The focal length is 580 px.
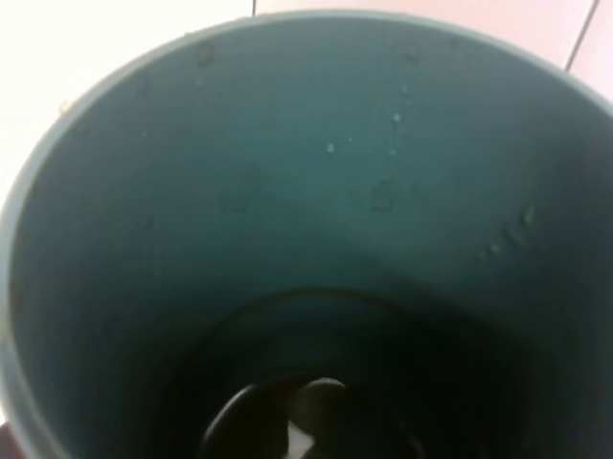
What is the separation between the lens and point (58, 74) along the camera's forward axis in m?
0.607

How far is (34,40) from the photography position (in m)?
0.588

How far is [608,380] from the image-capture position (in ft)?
0.300

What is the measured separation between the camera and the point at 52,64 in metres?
0.601
